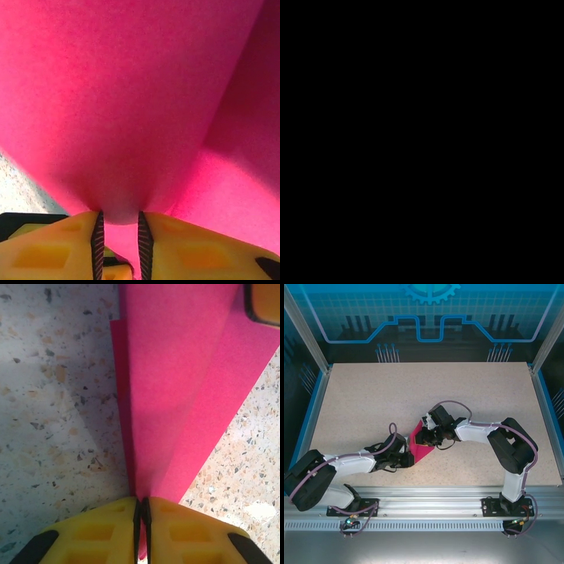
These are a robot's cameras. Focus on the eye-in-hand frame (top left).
Input: Please find the distance between the paper at (123, 65) and the gripper's fingertips.
Output: 49 millimeters
